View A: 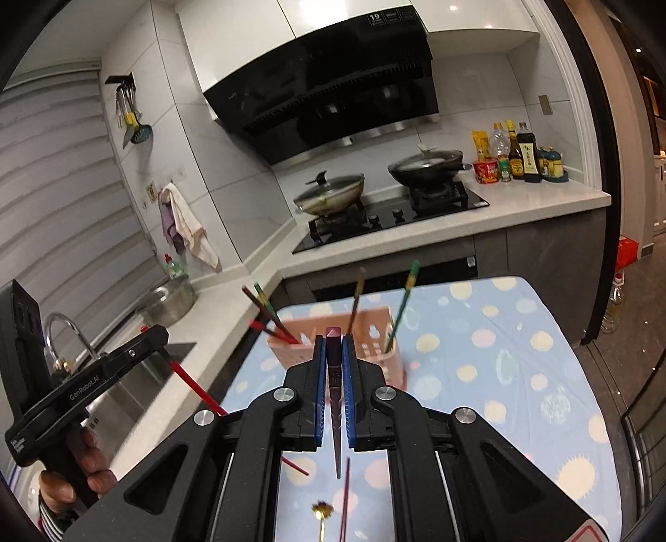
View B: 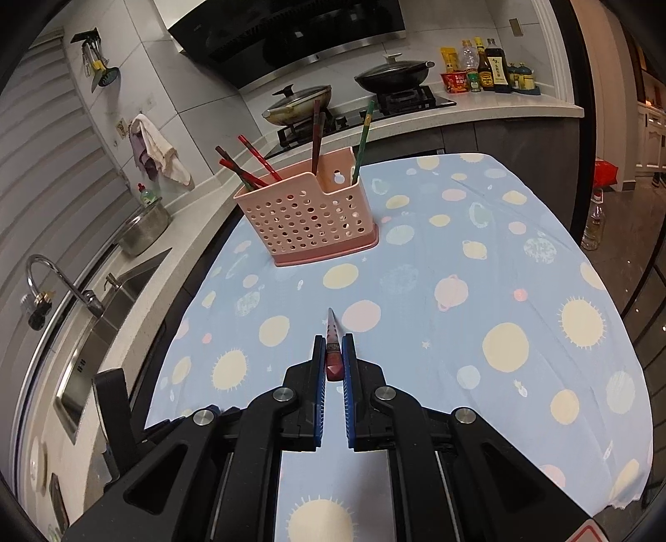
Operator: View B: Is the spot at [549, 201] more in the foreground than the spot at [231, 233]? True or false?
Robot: False.
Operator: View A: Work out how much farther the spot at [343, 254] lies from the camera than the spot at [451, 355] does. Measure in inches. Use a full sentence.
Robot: Relative to the spot at [451, 355], the spot at [343, 254] is further back by 16.8 inches.
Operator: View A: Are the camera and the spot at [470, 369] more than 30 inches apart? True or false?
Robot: False.
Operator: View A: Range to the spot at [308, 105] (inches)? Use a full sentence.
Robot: The scene depth at the spot at [308, 105] is 35.9 inches.
